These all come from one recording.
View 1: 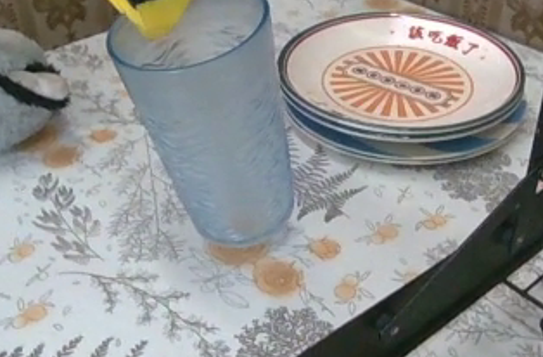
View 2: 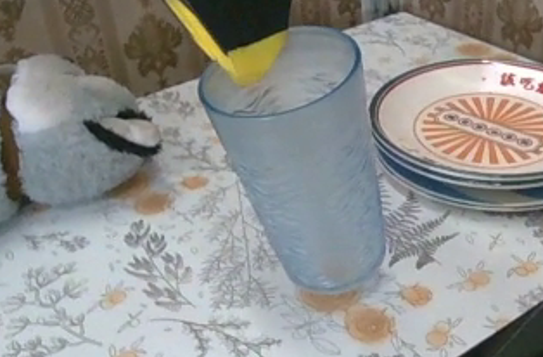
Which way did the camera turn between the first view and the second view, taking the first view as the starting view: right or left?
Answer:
Left.
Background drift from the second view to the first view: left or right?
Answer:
Left.
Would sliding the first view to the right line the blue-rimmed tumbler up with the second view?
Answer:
Yes.
